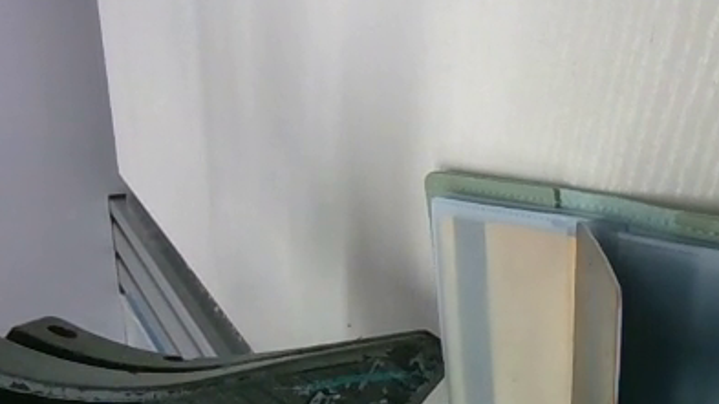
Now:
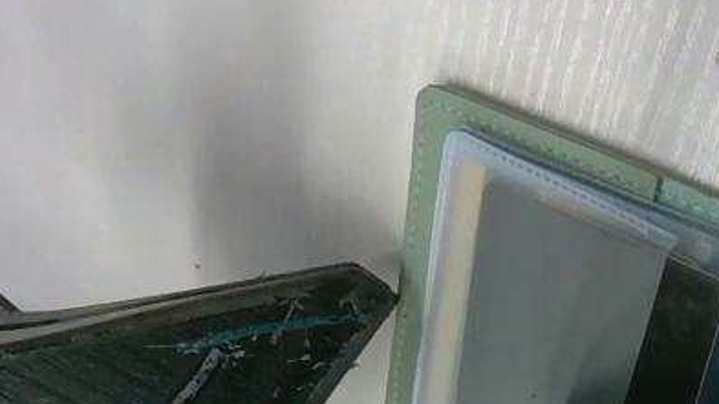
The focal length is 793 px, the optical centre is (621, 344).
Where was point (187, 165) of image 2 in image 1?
[344, 250]
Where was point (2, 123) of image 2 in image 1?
[240, 202]
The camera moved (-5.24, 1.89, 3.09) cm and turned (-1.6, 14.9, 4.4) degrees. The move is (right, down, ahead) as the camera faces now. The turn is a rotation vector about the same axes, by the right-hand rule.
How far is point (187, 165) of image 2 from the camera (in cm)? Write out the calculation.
In image 1: (344, 250)
Lens distortion: small
Corrected for the turn = (344, 250) rotated by (1.6, -14.9, -4.4) degrees = (73, 246)
Parallax in x = 73 − 187 = -114 px
Pixels from centre = 73 − 621 = -548 px
Depth = (focal length × move right − pixels from centre × move ahead) ÷ parallax = (793 × (-5.24) − (-548) × 3.09) ÷ (-114) = (-4155.32 − (-1693.32)) ÷ (-114) = -2462 ÷ (-114) = 21.6 cm
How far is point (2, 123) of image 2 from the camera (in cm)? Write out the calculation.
In image 1: (240, 202)
Lens distortion: too large to triangulate
Depth by eye ≈ 27.2 cm
